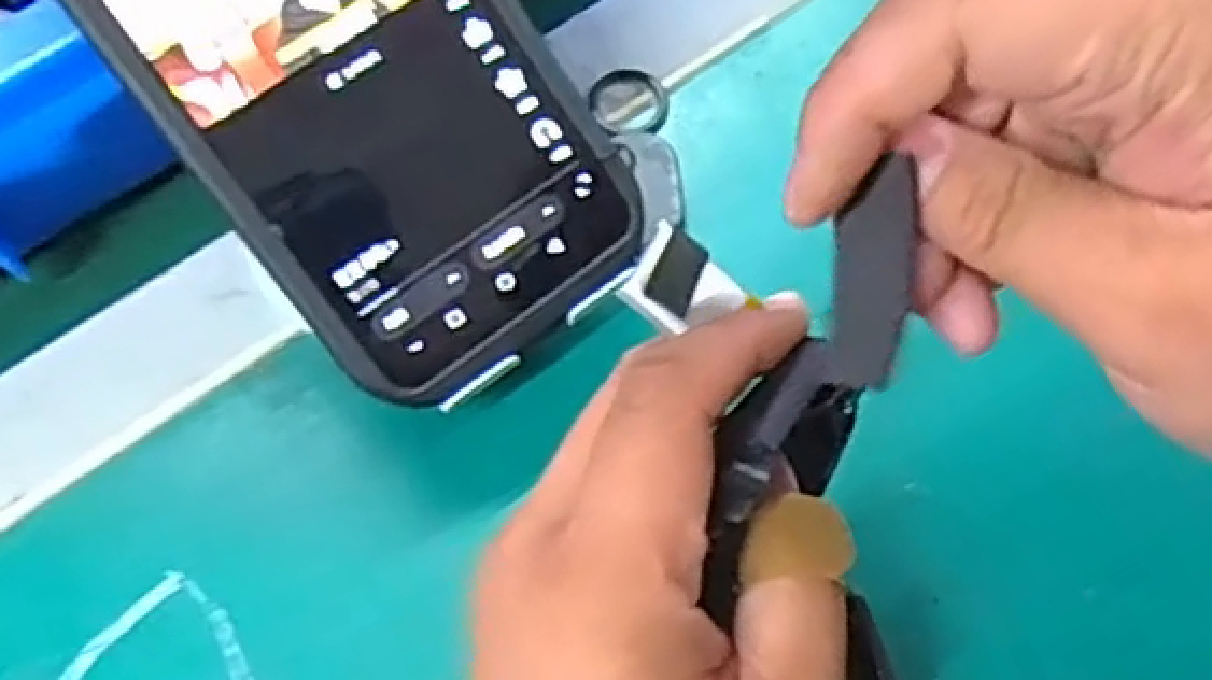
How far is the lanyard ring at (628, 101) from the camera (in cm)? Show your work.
Edges: (587, 100), (668, 100)
Actual span ≈ 2.3 cm
Apparent span = 668 - 587 = 81 px
Focal length ≈ 1210 px
Depth = focal length * actual span / apparent span = 1210 * 2.3 / 81 = 34.4 cm
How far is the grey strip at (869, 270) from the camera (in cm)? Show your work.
Edges: (885, 154), (873, 389)
Actual span ≈ 3.9 cm
Apparent span = sqrt((885 - 873)^2 + (389 - 154)^2) = 235 px
Depth = focal length * actual span / apparent span = 1210 * 3.9 / 235 = 20.1 cm
